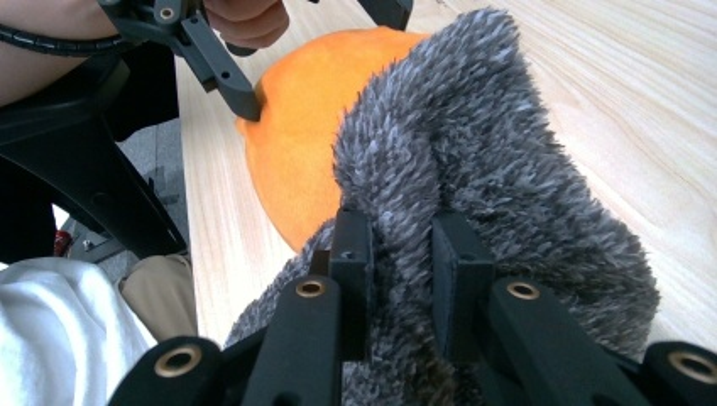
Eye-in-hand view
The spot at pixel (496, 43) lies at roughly 8.1 cm from the camera.
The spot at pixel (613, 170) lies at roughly 19.2 cm from the camera.
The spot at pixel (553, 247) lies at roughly 8.9 cm from the camera.
